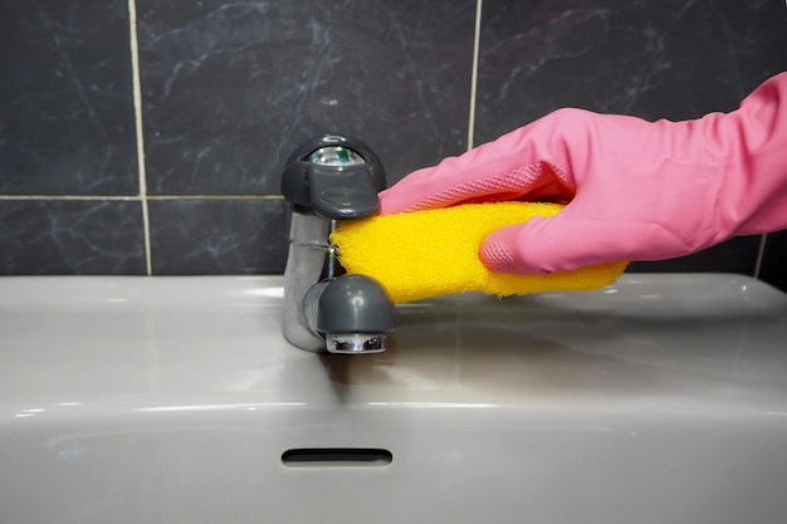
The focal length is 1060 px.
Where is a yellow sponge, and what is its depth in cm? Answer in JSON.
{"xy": [451, 251], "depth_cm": 49.9}
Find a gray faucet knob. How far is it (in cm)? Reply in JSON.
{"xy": [335, 177], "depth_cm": 49.8}
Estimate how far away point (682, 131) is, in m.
0.496
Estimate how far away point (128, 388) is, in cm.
51.1
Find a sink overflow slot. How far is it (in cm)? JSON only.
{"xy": [336, 458], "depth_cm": 51.5}
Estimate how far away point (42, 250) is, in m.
0.610
